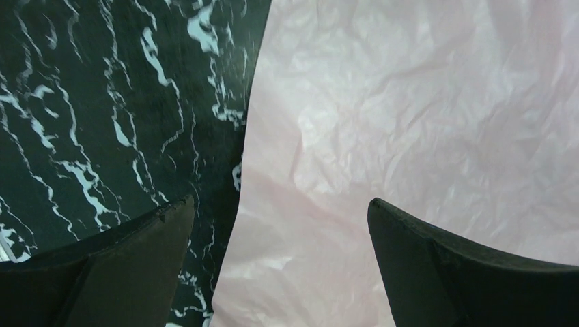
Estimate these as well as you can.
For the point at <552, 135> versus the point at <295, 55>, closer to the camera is the point at <295, 55>.
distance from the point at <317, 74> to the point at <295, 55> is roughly 3 cm
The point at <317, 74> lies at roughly 31 cm from the camera.
